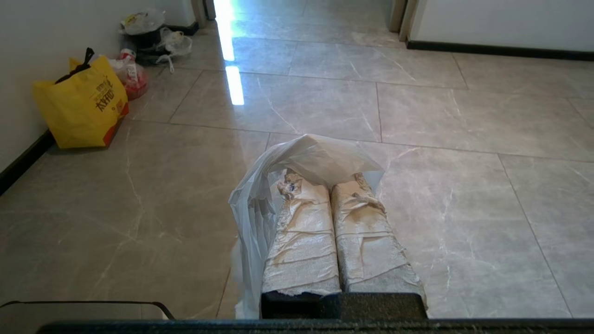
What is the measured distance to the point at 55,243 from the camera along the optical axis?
0.82 meters

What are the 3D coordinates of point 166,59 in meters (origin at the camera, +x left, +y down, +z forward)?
(0.635, -0.530, 1.447)

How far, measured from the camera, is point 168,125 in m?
1.16

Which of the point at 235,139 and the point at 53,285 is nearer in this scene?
the point at 53,285

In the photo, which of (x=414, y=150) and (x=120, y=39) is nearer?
(x=414, y=150)

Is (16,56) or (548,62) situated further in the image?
(548,62)

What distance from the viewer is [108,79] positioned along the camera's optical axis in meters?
1.07

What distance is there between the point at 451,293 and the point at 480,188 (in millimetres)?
397

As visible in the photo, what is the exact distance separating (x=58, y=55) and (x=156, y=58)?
1.370 feet

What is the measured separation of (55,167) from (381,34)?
168.3 cm

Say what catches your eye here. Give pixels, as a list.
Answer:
- thin white trash bag [297,159]

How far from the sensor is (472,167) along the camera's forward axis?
1025 millimetres

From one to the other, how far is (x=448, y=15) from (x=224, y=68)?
1140 mm

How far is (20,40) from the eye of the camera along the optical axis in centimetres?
95.4

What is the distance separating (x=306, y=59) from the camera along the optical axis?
4.999 ft

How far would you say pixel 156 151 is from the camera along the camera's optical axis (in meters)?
1.06

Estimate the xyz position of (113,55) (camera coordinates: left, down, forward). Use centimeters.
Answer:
(84.0, -51.8, 135.8)

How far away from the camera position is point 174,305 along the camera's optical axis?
712 millimetres
